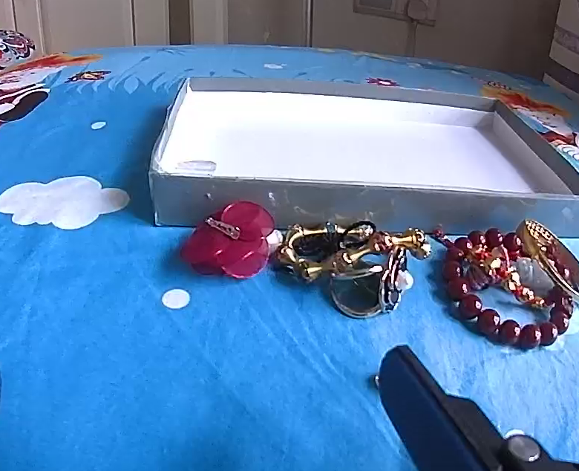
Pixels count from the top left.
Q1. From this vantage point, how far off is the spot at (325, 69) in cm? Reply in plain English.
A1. About 52.5 cm.

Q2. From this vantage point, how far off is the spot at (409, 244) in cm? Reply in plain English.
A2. About 21.1 cm.

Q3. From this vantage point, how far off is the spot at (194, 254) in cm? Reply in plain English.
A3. About 21.2 cm.

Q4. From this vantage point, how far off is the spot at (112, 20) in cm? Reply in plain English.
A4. About 87.7 cm.

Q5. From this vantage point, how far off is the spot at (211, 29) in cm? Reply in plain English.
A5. About 86.2 cm.

